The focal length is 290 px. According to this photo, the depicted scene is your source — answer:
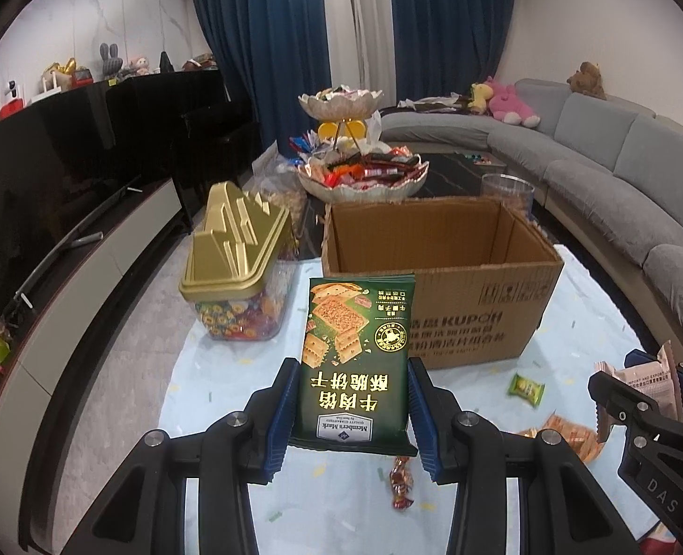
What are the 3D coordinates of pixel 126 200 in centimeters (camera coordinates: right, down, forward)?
(-120.8, -44.8, 124.6)

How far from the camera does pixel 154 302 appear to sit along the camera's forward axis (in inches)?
45.38

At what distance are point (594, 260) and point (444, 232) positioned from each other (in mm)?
1169

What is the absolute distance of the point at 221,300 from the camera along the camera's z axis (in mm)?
339

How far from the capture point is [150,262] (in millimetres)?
1318

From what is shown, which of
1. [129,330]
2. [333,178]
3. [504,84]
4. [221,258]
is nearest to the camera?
[221,258]

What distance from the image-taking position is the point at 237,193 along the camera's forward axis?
367 mm

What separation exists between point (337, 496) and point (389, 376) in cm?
20.1

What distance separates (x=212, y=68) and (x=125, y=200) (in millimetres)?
1630

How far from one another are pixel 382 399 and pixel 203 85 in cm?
270.4

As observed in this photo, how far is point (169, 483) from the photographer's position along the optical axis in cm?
5.1

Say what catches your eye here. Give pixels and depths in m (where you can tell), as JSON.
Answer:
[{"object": "open cardboard box", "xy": [442, 292], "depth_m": 0.236}, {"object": "two-tier snack bowl stand", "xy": [355, 170], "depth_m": 0.549}, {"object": "red candy", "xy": [402, 481], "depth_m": 0.209}, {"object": "black cabinet", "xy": [49, 184]}, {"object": "dark green cracker packet", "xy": [357, 357], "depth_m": 0.113}, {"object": "gold-lidded candy jar", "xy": [237, 268], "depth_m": 0.330}]

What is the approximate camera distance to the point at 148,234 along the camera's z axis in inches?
48.39

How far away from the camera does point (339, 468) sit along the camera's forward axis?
23.9 cm

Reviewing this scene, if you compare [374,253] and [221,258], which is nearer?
[221,258]

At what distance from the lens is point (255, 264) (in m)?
0.34

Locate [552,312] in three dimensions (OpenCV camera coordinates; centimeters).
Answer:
(32.3, 5.0, 35.6)

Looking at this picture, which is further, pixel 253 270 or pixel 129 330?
pixel 129 330
